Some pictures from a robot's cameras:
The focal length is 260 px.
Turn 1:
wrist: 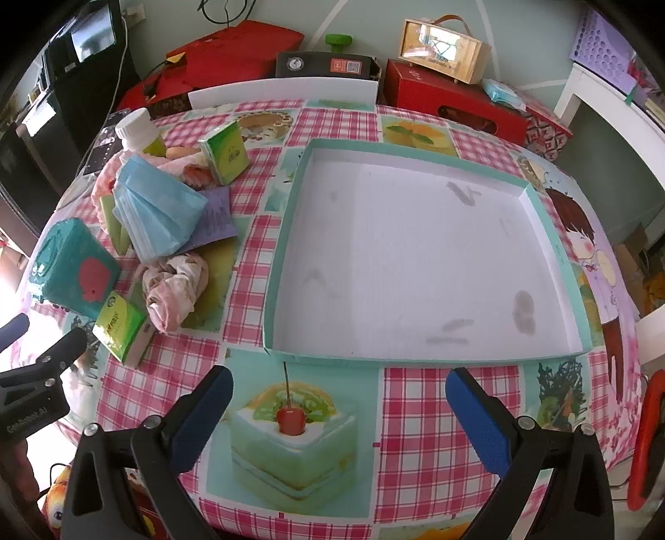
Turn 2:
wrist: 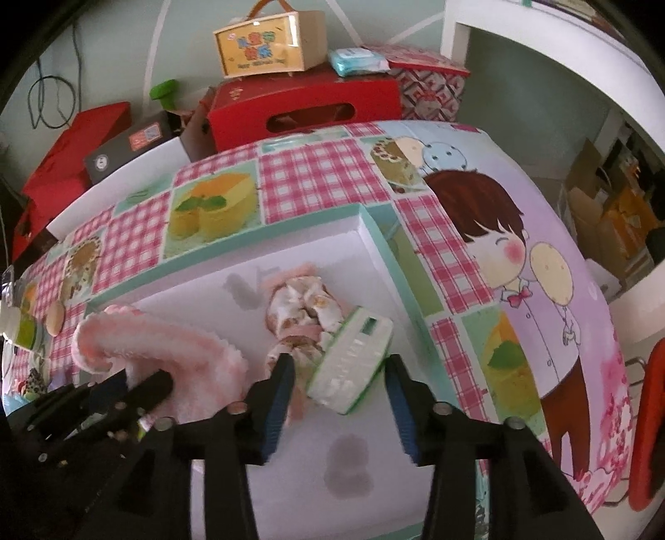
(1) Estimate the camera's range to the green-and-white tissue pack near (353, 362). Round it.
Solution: about 11 centimeters
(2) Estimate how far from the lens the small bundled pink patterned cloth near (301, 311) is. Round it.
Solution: about 15 centimeters
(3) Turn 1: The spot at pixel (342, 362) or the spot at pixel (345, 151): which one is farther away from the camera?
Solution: the spot at pixel (345, 151)
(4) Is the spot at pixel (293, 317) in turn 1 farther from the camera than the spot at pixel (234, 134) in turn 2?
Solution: nope
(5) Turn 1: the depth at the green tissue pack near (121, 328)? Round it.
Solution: about 15 centimeters
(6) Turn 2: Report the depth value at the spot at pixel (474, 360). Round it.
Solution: about 16 centimeters
